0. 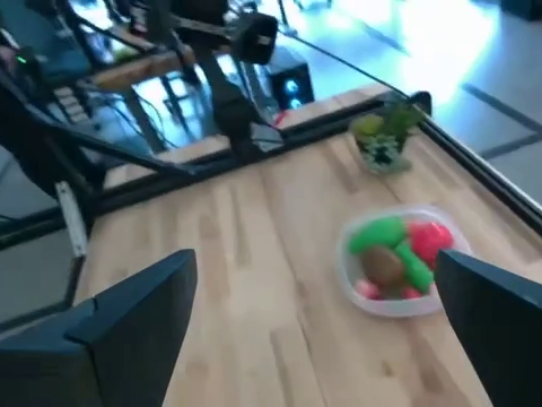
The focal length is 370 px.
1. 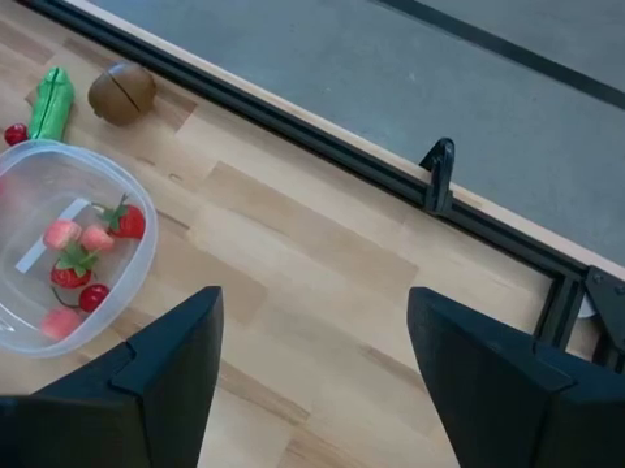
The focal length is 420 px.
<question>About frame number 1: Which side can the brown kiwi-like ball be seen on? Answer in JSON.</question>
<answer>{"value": "left"}</answer>
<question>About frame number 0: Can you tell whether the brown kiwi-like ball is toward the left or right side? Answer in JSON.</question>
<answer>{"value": "right"}</answer>
